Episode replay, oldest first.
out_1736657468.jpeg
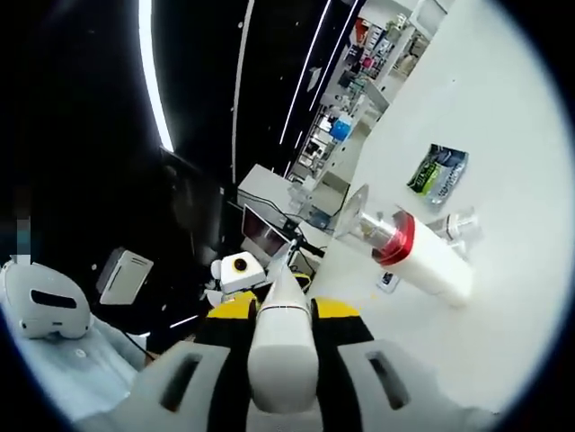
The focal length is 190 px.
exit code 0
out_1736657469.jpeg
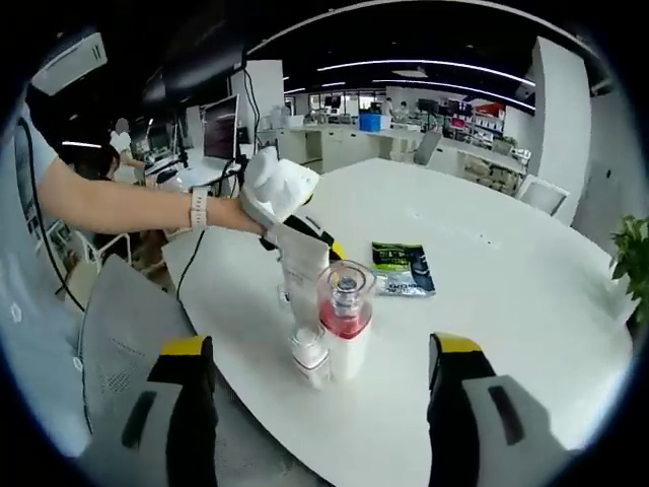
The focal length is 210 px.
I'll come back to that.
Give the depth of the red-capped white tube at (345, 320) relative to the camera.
0.158 m.
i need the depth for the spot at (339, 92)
4.602 m.
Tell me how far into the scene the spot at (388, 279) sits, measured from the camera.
0.368 m.
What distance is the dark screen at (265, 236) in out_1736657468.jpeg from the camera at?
0.850 m.
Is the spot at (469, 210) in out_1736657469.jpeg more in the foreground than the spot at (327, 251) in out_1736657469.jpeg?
No.
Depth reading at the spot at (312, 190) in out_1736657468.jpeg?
3.652 m.
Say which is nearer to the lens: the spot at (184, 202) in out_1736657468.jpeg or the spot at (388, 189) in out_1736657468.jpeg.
The spot at (388, 189) in out_1736657468.jpeg.
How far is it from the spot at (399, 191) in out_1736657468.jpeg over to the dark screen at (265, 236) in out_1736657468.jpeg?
0.605 m.
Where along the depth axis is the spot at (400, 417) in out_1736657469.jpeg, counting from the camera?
0.174 m.
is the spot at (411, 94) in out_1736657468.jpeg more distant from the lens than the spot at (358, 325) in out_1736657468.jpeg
Yes.
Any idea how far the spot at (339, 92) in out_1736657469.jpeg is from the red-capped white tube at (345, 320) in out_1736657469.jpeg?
5.987 m.
